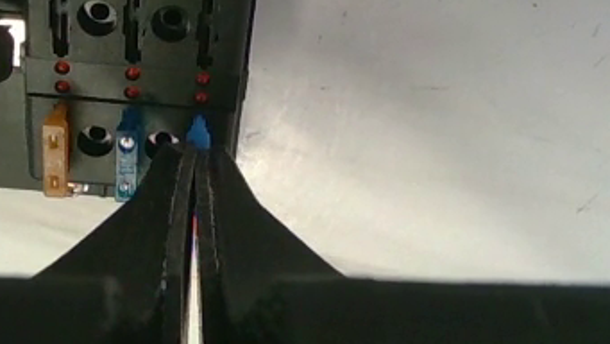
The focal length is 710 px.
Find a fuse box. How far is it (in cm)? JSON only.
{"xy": [136, 42], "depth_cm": 14.5}
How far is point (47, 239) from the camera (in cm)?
19.6
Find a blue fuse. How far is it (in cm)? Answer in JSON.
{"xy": [129, 149], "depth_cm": 15.2}
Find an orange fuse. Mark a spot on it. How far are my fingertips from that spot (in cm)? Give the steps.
Where the fingertips would meet: pixel (180, 158), depth ≈ 14.9 cm
Orange fuse: pixel (56, 153), depth ≈ 14.9 cm
Forward = object depth - fingertip depth = 14.9 - 14.9 = 0.0 cm
Right of the fingertips ≈ -2.6 cm
Down from the fingertips ≈ -0.1 cm
Distance = √(forward² + right² + down²) = √(0.0² + (-2.6)² + (-0.1)²) = 2.6 cm
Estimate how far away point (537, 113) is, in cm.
16.5
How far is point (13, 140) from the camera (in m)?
0.175
